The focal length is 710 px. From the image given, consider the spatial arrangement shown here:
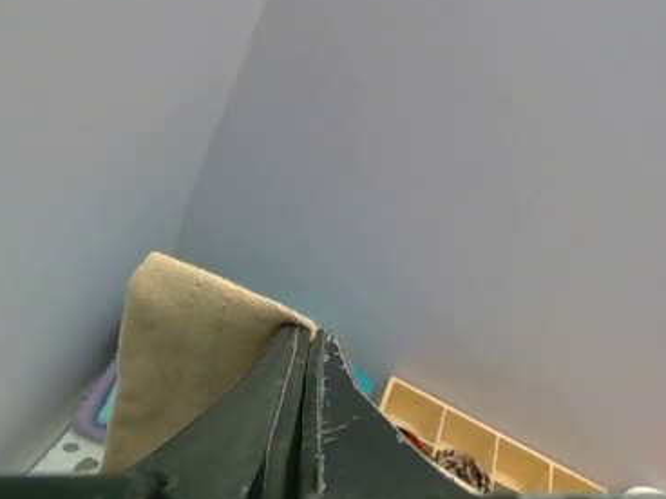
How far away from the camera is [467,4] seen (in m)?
0.674

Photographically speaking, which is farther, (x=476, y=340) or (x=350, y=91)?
(x=476, y=340)

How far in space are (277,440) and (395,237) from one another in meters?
0.739

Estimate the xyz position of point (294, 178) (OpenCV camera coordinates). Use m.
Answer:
(-0.045, -0.084, 0.825)

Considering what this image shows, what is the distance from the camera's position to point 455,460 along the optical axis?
0.815 metres

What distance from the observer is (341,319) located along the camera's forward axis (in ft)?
2.947

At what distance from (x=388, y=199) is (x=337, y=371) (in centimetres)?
69.3

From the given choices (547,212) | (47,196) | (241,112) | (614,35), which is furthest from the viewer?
(241,112)

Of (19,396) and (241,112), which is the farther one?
(241,112)

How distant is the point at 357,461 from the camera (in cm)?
8.0

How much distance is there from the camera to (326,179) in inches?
31.99

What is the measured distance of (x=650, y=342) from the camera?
783 mm

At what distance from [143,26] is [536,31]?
37.0 cm

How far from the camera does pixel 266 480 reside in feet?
0.248

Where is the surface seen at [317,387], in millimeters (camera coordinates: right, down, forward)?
(-2, 21, 106)

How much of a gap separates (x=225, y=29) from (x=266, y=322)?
0.589 metres

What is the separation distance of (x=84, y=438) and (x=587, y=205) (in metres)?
0.574

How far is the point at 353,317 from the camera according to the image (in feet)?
2.922

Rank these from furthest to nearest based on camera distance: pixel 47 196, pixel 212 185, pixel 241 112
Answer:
pixel 212 185
pixel 241 112
pixel 47 196

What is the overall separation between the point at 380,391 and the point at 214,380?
2.526ft

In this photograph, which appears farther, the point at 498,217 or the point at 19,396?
the point at 498,217

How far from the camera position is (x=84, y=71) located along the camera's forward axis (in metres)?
0.475

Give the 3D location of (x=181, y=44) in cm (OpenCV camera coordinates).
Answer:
(-12.9, -17.6, 60.0)
